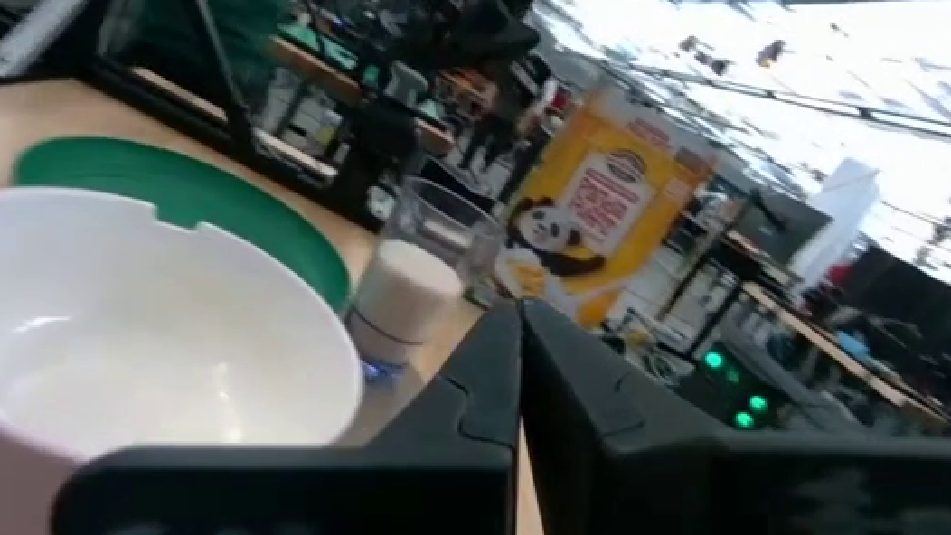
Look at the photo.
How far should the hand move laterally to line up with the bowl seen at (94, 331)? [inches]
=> Left: 7.7 inches
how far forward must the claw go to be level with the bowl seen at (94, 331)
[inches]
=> Approximately 6.6 inches
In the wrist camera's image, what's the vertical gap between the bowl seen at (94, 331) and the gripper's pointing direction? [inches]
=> Down: 3.9 inches
